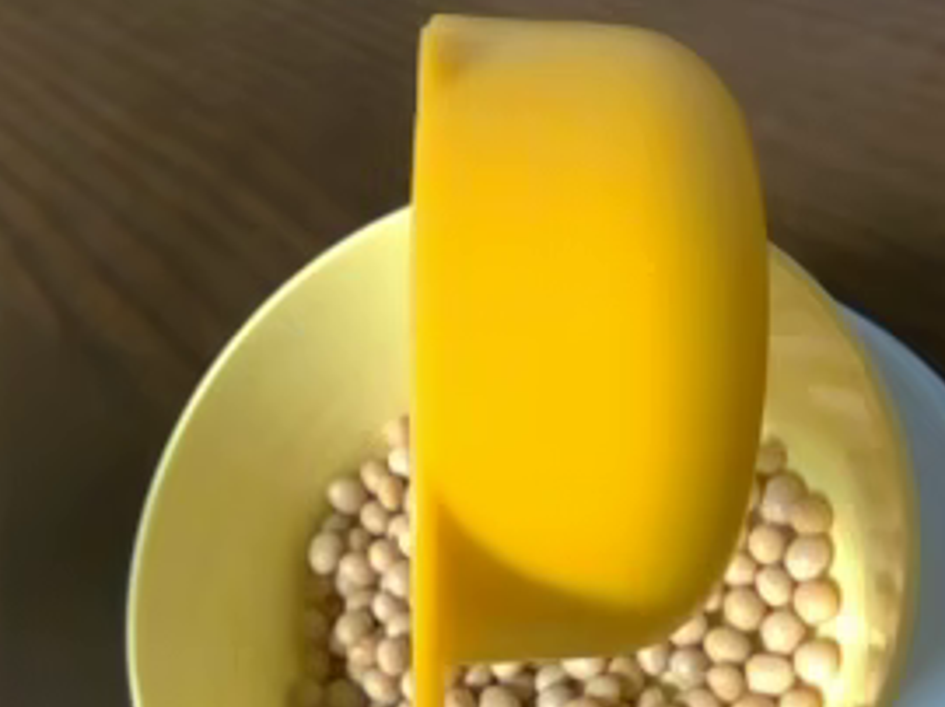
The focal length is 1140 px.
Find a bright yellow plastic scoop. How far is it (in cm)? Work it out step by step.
Pixel: (582, 215)
Opposite edges: (413, 456), (749, 460)
Apparent size = sqrt((749 - 413)^2 + (460 - 456)^2) = 336 px
Physical size: about 2.9 cm
Depth = focal length * physical size / apparent size = 1140 * 2.9 / 336 = 9.8 cm
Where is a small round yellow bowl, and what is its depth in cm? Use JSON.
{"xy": [302, 390], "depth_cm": 19.9}
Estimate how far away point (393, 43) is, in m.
0.318
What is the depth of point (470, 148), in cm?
9.6
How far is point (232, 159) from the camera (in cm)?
33.3
